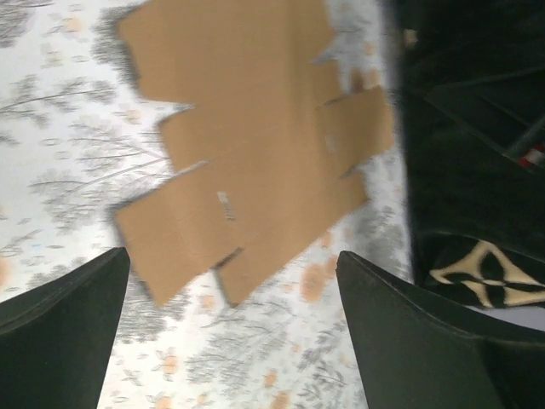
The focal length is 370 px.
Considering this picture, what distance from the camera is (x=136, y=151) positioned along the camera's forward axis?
0.918 ft

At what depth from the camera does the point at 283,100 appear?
391 millimetres

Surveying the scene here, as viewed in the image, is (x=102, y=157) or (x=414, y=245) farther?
(x=414, y=245)

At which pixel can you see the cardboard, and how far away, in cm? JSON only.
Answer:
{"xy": [259, 169], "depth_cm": 37.1}

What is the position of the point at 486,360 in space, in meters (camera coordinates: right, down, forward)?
(0.035, 0.026, 0.063)

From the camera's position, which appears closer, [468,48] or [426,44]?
[468,48]

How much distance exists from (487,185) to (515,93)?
0.846 ft

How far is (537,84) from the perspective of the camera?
27.5 centimetres

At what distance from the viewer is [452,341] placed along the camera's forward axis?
0.07 m

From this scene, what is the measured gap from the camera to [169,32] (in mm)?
293

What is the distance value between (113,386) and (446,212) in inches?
19.23

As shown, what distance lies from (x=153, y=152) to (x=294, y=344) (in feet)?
0.90

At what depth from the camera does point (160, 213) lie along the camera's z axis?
0.30 metres

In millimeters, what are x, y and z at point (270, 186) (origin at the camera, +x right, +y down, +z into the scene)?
(-3, -19, 385)

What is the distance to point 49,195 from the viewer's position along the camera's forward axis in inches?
9.30

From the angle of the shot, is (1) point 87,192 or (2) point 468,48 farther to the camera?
(2) point 468,48

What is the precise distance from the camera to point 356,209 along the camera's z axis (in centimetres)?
50.2

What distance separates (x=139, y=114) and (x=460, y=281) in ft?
1.71
